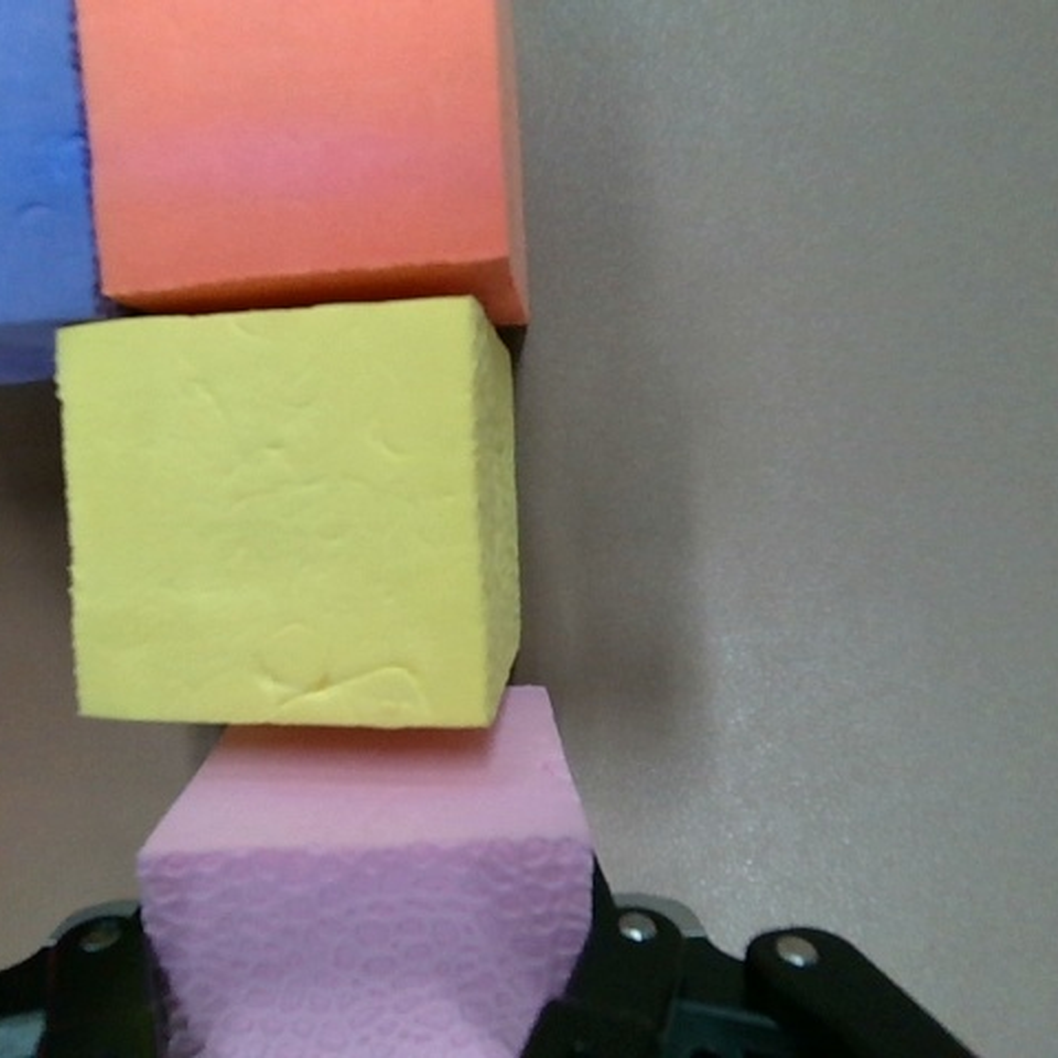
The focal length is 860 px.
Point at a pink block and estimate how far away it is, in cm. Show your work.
Location: (366, 893)
Edge pixels: (148, 932), (592, 860)
Size in the image = sqrt((592 - 148)^2 + (932 - 860)^2) = 450 px
Physical size: about 6.0 cm
Depth = focal length * physical size / size in the image = 860 * 6.0 / 450 = 11.5 cm
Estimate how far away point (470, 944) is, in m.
0.115
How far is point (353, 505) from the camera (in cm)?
11.5
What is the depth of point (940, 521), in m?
0.162
